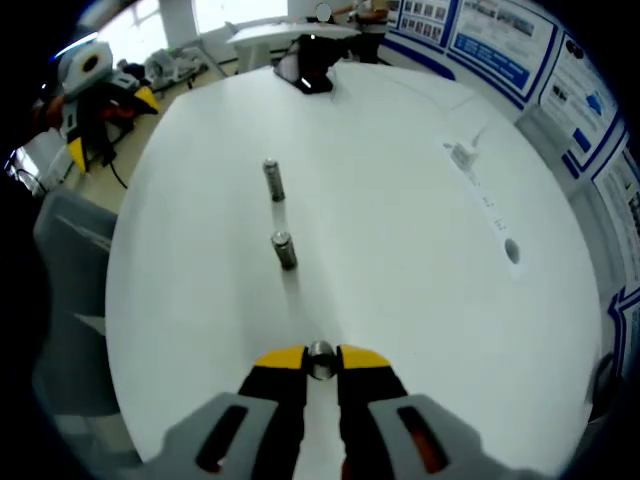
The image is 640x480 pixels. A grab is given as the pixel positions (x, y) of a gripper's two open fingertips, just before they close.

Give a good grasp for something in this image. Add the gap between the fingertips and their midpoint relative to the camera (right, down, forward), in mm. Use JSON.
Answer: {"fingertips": [[251, 186], [297, 181]], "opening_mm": 49, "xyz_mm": [-51, -67, 209]}

